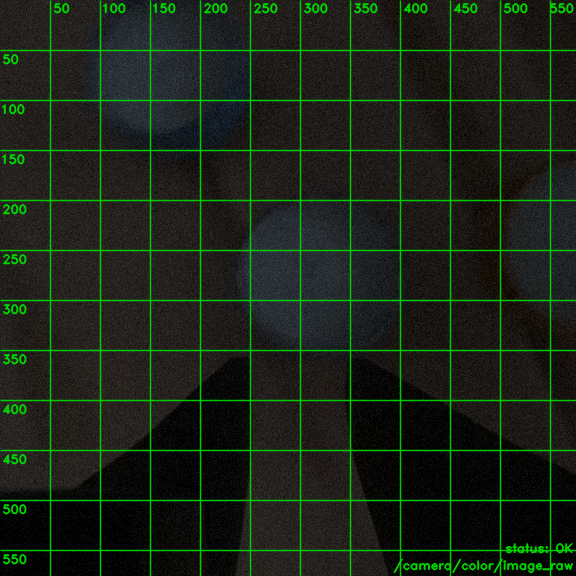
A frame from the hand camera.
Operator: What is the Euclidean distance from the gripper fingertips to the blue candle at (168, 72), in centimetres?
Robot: roughly 13.9 cm
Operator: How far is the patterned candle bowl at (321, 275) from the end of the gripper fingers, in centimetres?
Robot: roughly 7.8 cm
